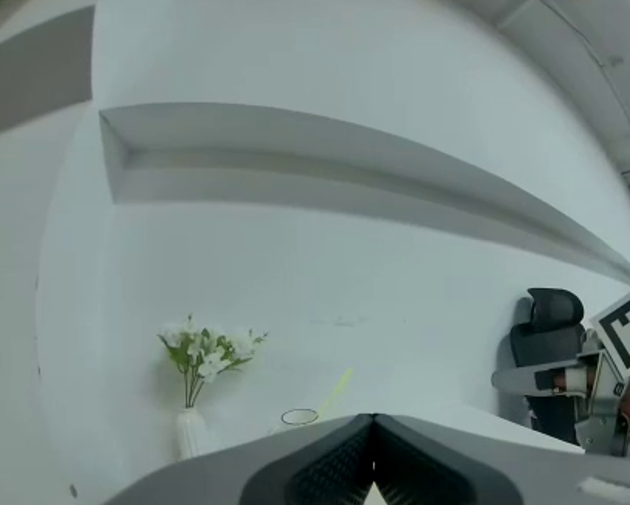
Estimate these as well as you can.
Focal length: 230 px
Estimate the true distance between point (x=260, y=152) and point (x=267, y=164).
1.5 inches
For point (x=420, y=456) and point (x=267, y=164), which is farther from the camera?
Point (x=267, y=164)
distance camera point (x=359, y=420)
3.3 inches
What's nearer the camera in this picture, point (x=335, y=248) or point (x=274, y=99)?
Point (x=274, y=99)
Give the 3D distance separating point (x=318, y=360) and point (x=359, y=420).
18.0 inches
